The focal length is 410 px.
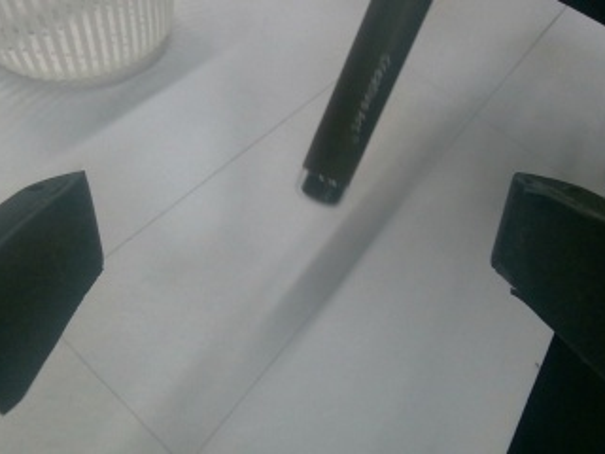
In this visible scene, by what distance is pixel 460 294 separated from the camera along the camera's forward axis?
237 mm

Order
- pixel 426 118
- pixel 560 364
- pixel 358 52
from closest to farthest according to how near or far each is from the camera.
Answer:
pixel 358 52
pixel 560 364
pixel 426 118

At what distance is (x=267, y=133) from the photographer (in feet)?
0.85

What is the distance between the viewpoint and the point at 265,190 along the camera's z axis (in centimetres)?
23.7

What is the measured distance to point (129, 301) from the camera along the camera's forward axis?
18.5 centimetres

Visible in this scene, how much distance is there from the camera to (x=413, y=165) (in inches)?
10.98

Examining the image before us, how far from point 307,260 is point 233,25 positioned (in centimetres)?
19.6

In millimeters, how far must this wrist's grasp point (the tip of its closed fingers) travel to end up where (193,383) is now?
108

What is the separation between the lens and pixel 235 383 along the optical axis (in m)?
0.18

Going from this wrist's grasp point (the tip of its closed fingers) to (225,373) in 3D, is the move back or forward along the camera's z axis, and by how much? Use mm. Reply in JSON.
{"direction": "forward", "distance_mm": 73}

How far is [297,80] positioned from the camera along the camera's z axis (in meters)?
0.29

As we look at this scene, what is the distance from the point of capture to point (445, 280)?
0.24m

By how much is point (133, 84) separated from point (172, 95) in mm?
26

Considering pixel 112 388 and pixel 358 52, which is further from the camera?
pixel 112 388

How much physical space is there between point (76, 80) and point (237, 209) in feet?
0.43

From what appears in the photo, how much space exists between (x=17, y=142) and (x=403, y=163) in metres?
0.23

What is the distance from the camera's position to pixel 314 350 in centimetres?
19.7

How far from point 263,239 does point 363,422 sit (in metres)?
0.10

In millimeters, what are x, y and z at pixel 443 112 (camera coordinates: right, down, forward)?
(105, -86, 316)

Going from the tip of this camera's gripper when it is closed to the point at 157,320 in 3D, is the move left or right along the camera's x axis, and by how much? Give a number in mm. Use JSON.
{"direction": "left", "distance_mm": 63}

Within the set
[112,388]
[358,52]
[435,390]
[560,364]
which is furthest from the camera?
[560,364]

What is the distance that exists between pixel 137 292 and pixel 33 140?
10.7 centimetres

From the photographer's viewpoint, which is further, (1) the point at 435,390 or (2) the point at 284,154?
(2) the point at 284,154

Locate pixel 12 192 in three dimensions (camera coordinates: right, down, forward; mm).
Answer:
(-147, -18, 195)

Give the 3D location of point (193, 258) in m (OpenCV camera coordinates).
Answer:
(-0.055, 0.016, 0.204)

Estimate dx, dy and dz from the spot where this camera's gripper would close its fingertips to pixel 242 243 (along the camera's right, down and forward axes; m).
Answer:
(-0.028, 0.013, 0.108)

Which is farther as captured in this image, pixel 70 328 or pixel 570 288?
pixel 70 328
